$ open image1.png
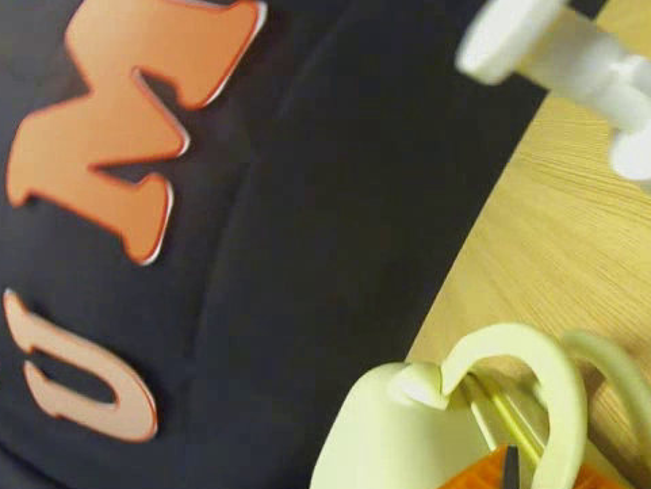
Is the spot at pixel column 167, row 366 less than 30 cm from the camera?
No.
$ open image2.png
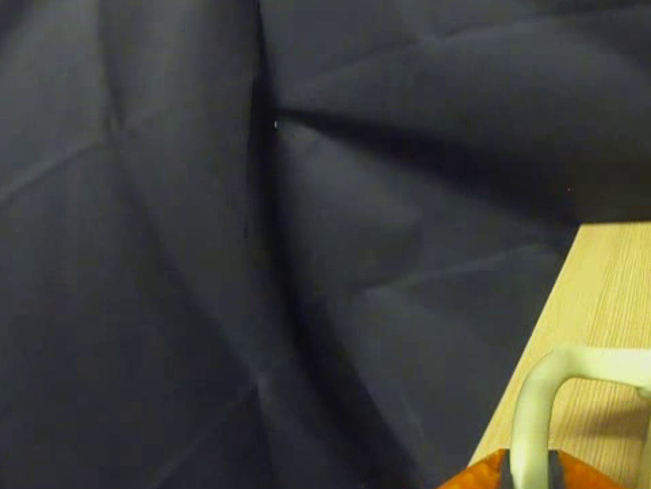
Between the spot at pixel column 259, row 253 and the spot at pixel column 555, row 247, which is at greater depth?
The spot at pixel column 259, row 253.
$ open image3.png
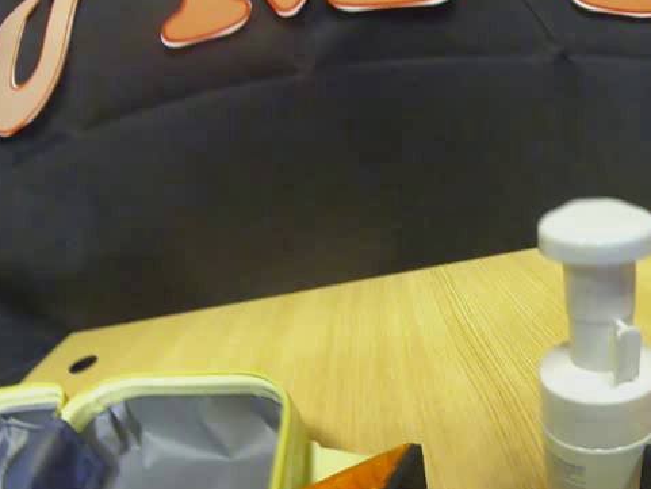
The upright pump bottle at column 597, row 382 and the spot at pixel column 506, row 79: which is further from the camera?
The spot at pixel column 506, row 79.
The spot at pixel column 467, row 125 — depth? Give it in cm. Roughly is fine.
54 cm.
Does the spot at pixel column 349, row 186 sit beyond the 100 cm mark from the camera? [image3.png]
No.
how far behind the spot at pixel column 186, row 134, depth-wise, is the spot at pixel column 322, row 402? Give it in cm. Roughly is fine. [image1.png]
15 cm.
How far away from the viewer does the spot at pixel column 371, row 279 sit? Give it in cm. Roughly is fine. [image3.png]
64 cm.
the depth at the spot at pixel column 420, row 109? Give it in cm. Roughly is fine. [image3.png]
54 cm.
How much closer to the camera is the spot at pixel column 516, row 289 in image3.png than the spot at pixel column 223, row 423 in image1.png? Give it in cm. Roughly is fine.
21 cm.
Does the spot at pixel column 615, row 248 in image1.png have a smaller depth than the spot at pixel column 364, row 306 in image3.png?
Yes.
